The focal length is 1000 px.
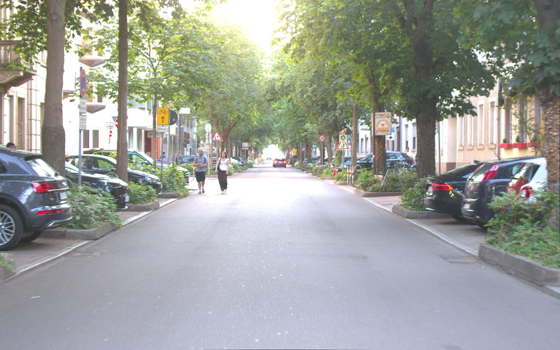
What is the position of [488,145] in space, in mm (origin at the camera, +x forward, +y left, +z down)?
(46572, -9818, -1197)

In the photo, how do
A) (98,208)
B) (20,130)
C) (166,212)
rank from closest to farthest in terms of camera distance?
(98,208) → (166,212) → (20,130)

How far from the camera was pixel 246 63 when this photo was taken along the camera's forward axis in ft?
218

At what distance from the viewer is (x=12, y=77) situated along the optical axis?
34375mm

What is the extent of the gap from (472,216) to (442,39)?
518 cm

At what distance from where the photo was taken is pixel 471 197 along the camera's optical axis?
1996cm

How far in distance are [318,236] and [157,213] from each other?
920 centimetres

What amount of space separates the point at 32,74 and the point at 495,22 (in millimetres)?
24051

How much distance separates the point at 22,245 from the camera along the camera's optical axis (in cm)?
1671

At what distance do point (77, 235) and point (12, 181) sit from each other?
8.90ft

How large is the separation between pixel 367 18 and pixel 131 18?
882cm

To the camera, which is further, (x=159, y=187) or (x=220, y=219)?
(x=159, y=187)

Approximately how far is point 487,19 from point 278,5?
85.4ft

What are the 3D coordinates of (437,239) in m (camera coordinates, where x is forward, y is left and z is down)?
(19.79, -3.16, 1.35)

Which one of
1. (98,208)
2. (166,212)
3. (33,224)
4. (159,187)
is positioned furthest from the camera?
(159,187)

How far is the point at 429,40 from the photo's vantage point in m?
23.9

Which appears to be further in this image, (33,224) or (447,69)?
(447,69)

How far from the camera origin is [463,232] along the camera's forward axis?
20404 millimetres

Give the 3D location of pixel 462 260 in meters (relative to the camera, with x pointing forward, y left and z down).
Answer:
(16.11, -2.97, 1.42)

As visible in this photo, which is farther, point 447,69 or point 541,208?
point 447,69

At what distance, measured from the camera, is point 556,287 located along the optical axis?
38.3 feet

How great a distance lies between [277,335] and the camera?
8863 millimetres

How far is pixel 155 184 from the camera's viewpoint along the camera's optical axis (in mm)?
32953
